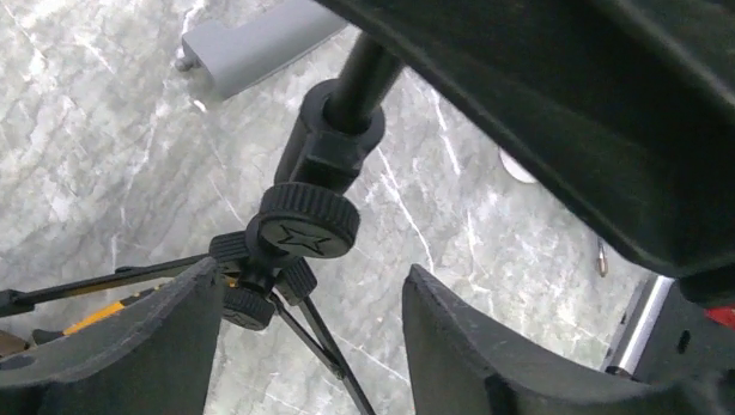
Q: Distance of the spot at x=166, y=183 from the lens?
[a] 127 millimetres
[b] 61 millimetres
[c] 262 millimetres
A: [c] 262 millimetres
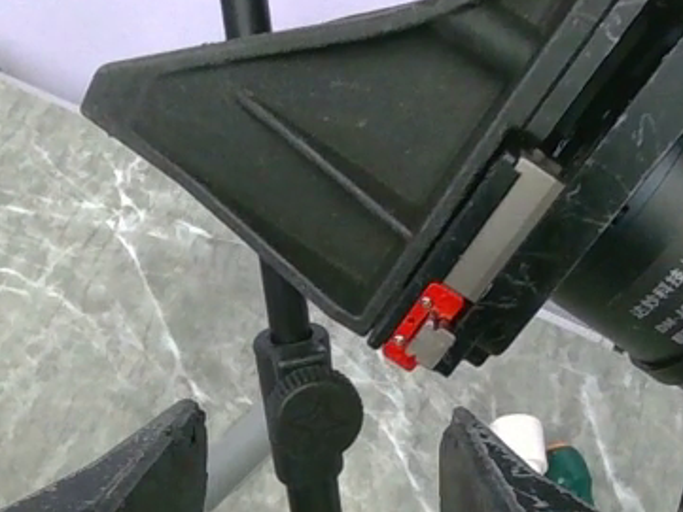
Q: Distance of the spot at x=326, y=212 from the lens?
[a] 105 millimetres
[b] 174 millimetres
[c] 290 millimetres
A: [b] 174 millimetres
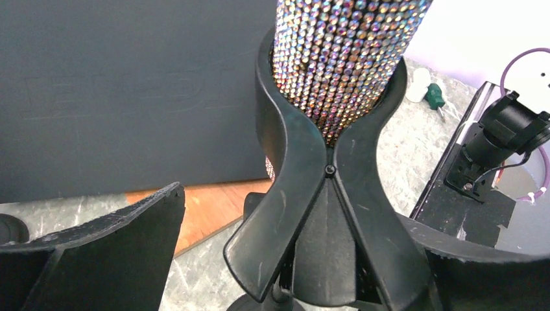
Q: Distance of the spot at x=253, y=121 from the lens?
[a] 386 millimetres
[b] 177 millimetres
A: [a] 386 millimetres
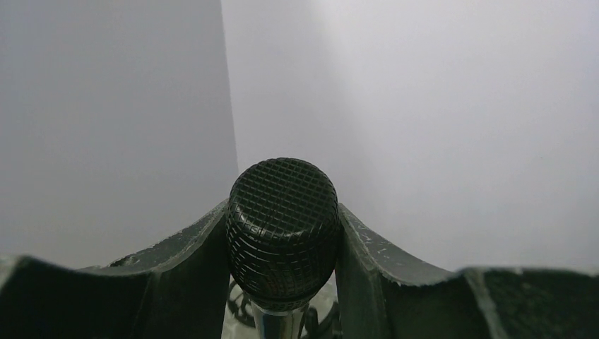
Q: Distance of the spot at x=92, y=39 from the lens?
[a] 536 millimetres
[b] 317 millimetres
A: [a] 536 millimetres
